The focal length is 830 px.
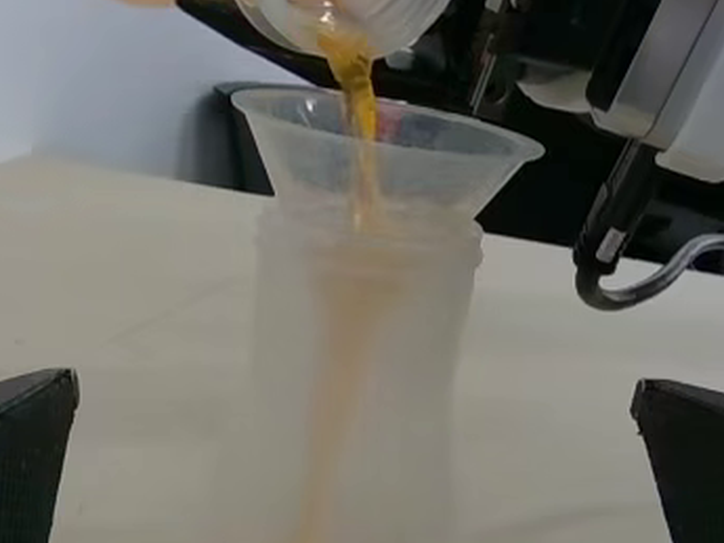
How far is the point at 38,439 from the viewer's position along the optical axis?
3.31 inches

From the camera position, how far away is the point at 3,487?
73 mm

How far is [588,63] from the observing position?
184 millimetres

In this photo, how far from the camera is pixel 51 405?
0.291ft

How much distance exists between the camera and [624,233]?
212mm

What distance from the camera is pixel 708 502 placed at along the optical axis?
0.086 metres

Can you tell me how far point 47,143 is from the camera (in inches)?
32.22

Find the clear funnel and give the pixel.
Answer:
(387,158)

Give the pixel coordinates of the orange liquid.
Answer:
[351,76]
